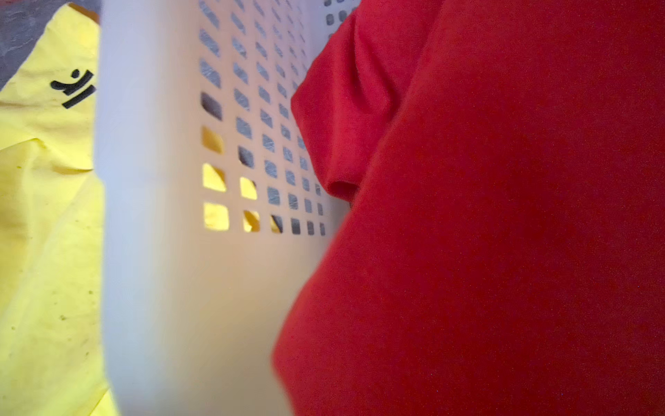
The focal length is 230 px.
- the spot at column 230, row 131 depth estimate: 7.6 cm
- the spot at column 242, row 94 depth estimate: 8.5 cm
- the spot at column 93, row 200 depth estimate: 14.0 cm
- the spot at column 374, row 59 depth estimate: 9.7 cm
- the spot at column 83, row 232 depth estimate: 13.8 cm
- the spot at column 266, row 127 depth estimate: 9.6 cm
